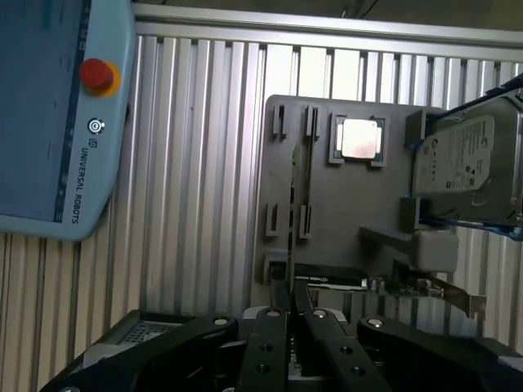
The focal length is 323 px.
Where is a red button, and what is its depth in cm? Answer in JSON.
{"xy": [96, 74], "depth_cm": 31.2}
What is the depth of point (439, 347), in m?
0.088
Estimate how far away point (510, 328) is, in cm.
37.7
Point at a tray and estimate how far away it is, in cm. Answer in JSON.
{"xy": [343, 213], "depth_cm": 36.7}
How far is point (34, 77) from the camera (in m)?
0.335
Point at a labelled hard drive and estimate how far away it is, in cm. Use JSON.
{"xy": [469, 163], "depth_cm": 27.0}
